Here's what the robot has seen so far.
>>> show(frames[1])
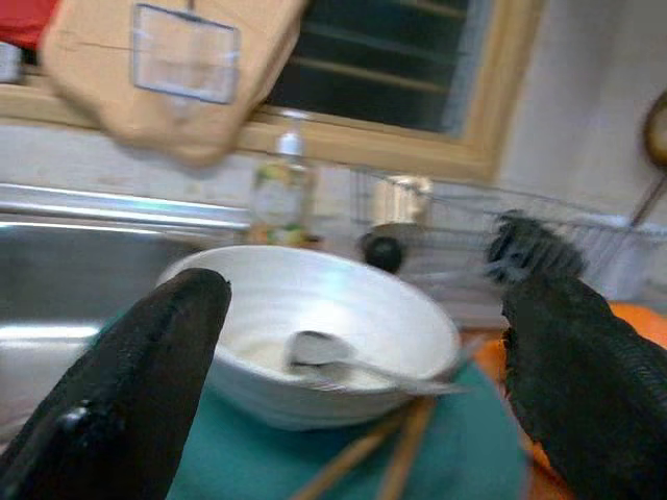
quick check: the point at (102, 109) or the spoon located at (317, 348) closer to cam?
The spoon located at (317, 348).
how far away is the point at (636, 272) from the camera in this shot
50.6 centimeters.
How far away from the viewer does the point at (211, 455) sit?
19.4 centimeters.
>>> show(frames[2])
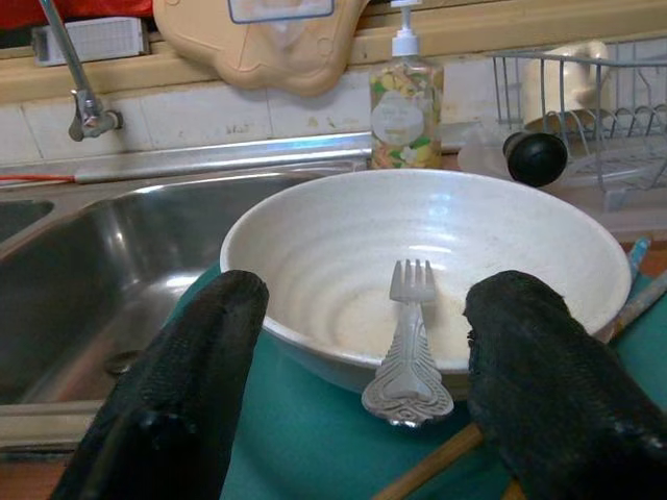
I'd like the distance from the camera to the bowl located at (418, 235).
24.8 centimeters.
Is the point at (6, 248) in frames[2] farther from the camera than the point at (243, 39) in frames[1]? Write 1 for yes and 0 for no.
0
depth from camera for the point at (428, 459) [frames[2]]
13.2 centimeters.
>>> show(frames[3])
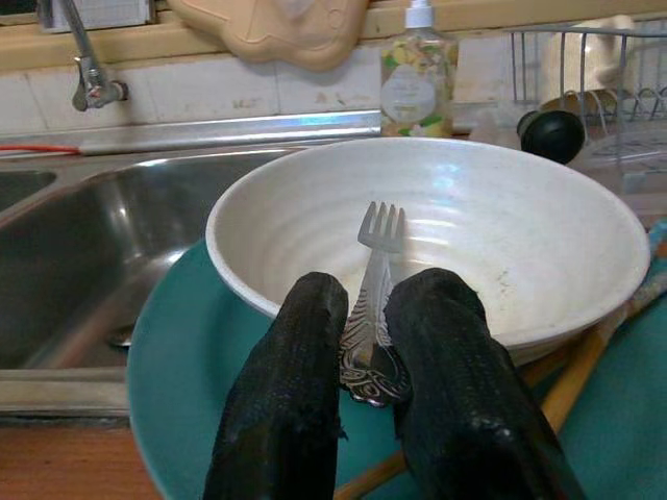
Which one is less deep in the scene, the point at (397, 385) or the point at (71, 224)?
The point at (397, 385).
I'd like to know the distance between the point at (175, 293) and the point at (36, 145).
57.8 centimeters.
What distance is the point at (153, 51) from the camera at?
57.5 centimeters.
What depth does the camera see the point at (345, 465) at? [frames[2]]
15.3 centimeters.
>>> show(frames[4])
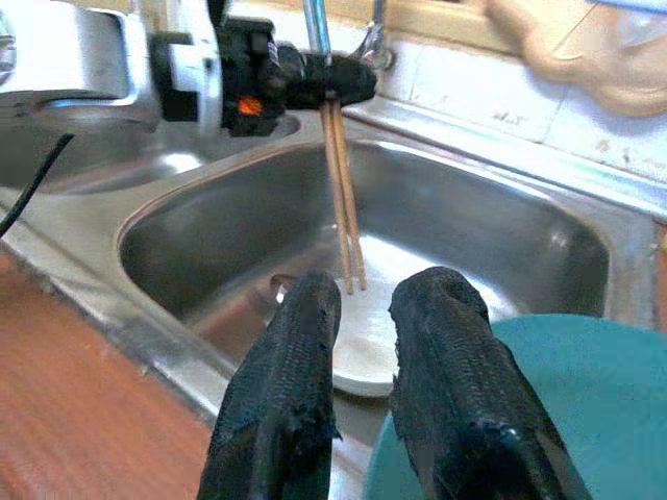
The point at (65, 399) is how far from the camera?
18.8 centimeters.
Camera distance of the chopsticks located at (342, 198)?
29.1 centimeters.
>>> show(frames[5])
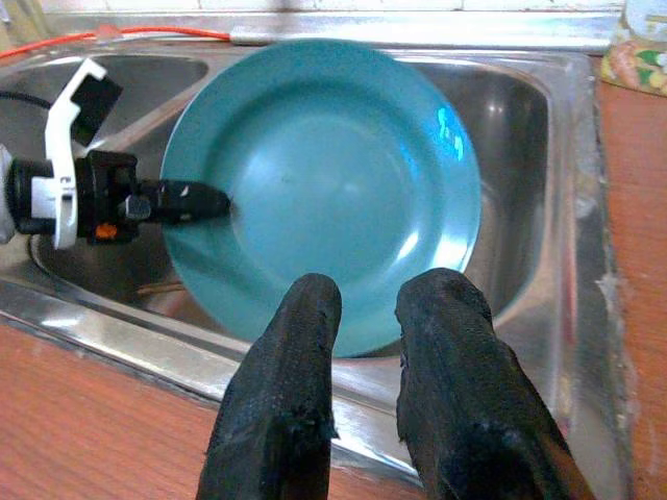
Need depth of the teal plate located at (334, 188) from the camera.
30.1 centimeters.
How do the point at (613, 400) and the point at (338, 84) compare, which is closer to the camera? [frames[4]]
The point at (613, 400).
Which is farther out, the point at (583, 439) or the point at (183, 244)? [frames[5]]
The point at (183, 244).
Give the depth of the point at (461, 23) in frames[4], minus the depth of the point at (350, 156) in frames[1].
-14.6 centimeters.
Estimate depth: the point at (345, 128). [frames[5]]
30.8 centimeters.
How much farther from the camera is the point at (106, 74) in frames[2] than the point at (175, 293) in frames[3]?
40.1 centimeters.
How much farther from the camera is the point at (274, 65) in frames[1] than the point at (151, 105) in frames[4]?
38.6 centimeters.
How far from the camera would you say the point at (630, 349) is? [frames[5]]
17.6 centimeters.
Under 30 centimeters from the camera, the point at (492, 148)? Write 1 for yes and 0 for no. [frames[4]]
0
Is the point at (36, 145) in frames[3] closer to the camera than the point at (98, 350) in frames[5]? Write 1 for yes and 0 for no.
0
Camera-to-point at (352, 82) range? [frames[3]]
55.3 centimeters.
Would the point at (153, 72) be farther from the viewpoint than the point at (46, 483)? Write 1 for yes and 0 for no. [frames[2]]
1
